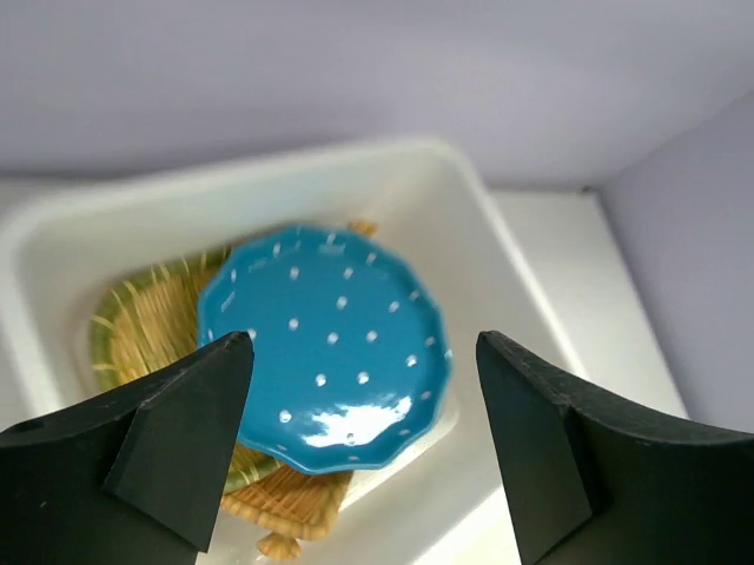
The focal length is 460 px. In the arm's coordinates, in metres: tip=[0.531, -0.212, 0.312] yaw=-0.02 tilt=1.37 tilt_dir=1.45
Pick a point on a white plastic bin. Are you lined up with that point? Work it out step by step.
White plastic bin: pixel (471, 224)
Spot straight below the gripper: (239, 427)
Gap right in the image ~ 0.165 m
Gap up in the image ~ 0.176 m
Image right, in the arm's axes = (cos(yaw), sin(yaw)) = (cos(-0.02), sin(-0.02)) = (1.000, -0.020)
Image up, in the arm's axes = (-sin(yaw), cos(yaw)) = (0.020, 1.000)
Move = gap right * image right + gap up * image up = 0.165 * (1.000, -0.020) + 0.176 * (0.020, 1.000) = (0.169, 0.173) m
New position = tip + move = (0.531, -0.212) + (0.169, 0.173) = (0.700, -0.039) m
Distance to move = sqrt(0.169**2 + 0.173**2) = 0.242 m
Lined up (within 0.02 m)? 0.242 >= 0.02, so no
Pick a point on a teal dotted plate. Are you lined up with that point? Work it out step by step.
Teal dotted plate: pixel (324, 341)
Spot straight below the gripper: (239, 427)
Gap right in the image ~ 0.054 m
Gap up in the image ~ 0.066 m
Image right, in the arm's axes = (cos(yaw), sin(yaw)) = (cos(-0.02), sin(-0.02)) = (1.000, -0.020)
Image up, in the arm's axes = (-sin(yaw), cos(yaw)) = (0.020, 1.000)
Move = gap right * image right + gap up * image up = 0.054 * (1.000, -0.020) + 0.066 * (0.020, 1.000) = (0.055, 0.065) m
New position = tip + move = (0.531, -0.212) + (0.055, 0.065) = (0.586, -0.147) m
Distance to move = sqrt(0.055**2 + 0.065**2) = 0.085 m
Lined up (within 0.02 m)? 0.085 >= 0.02, so no
